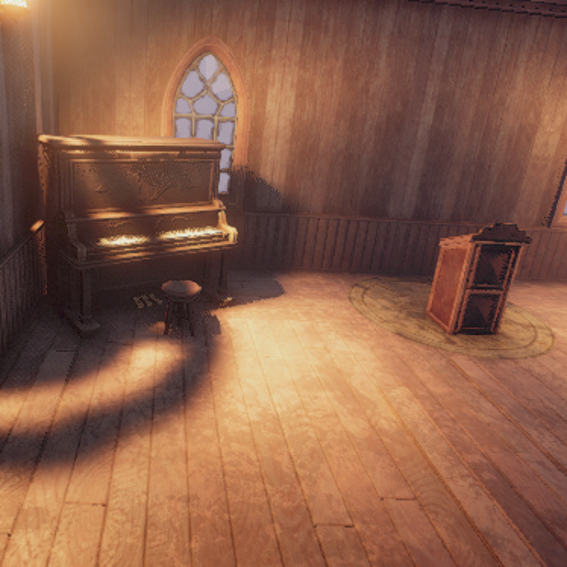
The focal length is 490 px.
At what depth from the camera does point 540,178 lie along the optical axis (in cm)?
777

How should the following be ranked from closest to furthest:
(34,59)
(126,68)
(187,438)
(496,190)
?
(187,438) < (34,59) < (126,68) < (496,190)

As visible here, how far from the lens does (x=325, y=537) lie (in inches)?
116

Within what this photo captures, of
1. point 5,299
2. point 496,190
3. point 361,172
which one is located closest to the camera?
point 5,299

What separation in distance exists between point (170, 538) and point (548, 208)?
295 inches

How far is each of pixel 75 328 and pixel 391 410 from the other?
10.1 ft

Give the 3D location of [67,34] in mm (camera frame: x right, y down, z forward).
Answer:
(-2694, -3104, 5593)

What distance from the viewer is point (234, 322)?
5439 millimetres

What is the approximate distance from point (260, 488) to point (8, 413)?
1950 mm

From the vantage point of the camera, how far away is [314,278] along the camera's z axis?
7.16 m

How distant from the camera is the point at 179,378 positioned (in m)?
4.24

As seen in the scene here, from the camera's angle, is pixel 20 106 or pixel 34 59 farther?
pixel 34 59

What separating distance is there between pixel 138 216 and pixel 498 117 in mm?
5369

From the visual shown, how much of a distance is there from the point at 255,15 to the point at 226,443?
520cm

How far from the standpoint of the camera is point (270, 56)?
6250 millimetres

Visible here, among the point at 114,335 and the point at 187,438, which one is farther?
the point at 114,335

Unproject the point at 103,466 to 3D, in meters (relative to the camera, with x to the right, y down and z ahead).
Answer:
(-1.20, 1.21, 3.14)

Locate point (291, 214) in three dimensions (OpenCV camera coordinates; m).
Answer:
(0.08, -1.01, 7.07)

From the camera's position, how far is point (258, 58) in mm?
6223

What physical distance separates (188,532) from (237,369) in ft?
6.03

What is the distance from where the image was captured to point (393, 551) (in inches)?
116

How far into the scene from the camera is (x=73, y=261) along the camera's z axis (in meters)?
4.40

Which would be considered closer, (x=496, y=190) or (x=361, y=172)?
(x=361, y=172)
